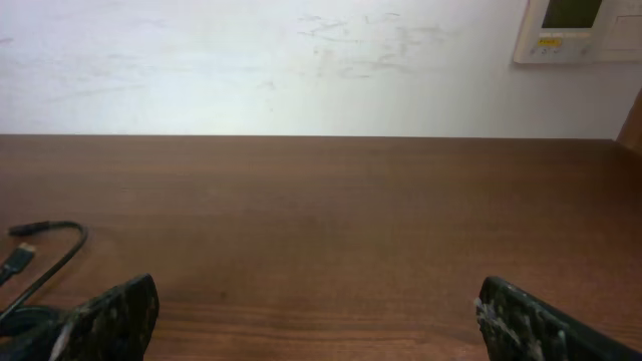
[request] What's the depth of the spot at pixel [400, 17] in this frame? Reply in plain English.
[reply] The camera sees the spot at pixel [400, 17] at a depth of 51.8 cm.
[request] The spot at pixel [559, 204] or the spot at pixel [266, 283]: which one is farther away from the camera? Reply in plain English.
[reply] Between the spot at pixel [559, 204] and the spot at pixel [266, 283], the greater distance from the camera belongs to the spot at pixel [559, 204].
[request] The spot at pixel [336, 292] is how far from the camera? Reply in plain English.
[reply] The distance between the lens and the spot at pixel [336, 292] is 30.4 cm.
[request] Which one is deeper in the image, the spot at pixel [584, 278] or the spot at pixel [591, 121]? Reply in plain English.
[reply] Seen from the camera, of the spot at pixel [591, 121] and the spot at pixel [584, 278] the further one is the spot at pixel [591, 121].
